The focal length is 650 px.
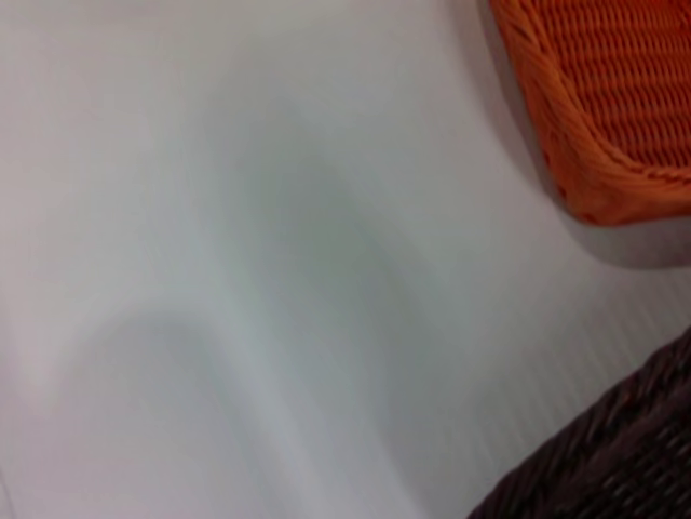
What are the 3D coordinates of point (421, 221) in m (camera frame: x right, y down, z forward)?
(0.039, -0.022, 0.367)

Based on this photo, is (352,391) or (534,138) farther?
(534,138)

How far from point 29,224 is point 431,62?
0.25 meters

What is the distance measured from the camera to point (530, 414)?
1.075 feet

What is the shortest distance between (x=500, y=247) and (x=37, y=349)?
0.24 m

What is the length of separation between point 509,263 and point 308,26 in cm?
19.7

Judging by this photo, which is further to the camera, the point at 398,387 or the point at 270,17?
the point at 270,17

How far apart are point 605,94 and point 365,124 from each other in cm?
15.1

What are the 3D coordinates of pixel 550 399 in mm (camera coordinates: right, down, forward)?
(100, 70, 332)

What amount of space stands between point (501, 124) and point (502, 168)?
0.03 meters

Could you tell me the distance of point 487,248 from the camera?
14.37 inches

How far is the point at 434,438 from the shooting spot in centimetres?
31.8

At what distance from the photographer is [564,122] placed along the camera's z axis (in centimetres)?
30.2

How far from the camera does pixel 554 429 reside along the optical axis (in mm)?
326

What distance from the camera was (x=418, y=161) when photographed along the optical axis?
1.259 feet

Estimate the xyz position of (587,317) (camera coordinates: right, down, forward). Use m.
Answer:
(0.126, 0.030, 0.354)

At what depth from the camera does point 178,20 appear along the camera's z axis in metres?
0.41

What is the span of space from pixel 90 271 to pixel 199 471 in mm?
115

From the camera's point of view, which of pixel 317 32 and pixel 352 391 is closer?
pixel 352 391

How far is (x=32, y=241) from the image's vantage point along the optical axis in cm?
33.6

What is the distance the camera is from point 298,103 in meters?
0.39
